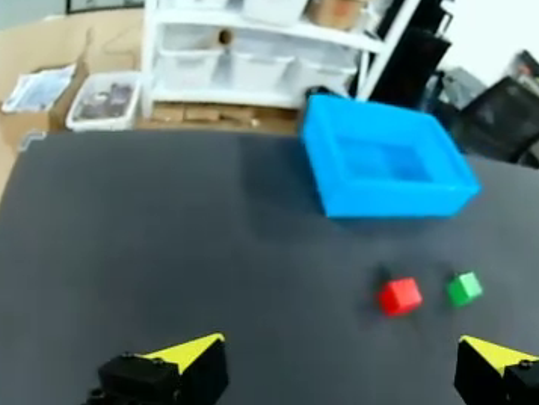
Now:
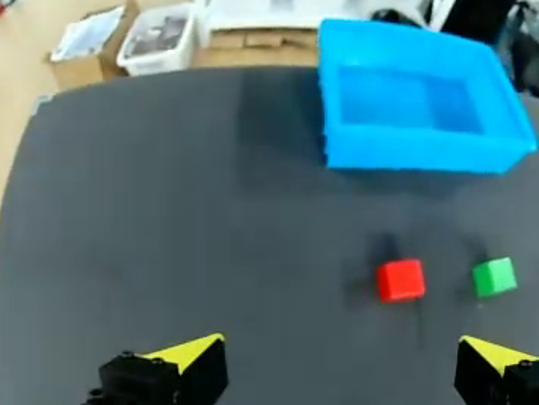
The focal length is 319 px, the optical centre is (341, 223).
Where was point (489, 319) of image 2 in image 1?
[470, 322]
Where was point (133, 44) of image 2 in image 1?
[81, 107]
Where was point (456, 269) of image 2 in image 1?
[434, 287]
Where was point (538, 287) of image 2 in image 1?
[499, 298]
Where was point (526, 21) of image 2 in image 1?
[445, 90]
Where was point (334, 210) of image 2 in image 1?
[335, 248]
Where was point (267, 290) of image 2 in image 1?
[295, 315]
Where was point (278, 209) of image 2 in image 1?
[290, 248]
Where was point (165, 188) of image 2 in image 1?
[184, 230]
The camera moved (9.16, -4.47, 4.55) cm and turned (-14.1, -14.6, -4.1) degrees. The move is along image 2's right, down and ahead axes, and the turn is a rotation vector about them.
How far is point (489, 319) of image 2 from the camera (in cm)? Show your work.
In image 1: (470, 322)
Lens distortion: too large to triangulate
Estimated depth ≈ 28.7 cm
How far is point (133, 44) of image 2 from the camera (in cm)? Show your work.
In image 1: (81, 107)
Lens distortion: too large to triangulate
Estimated depth ≈ 101.8 cm
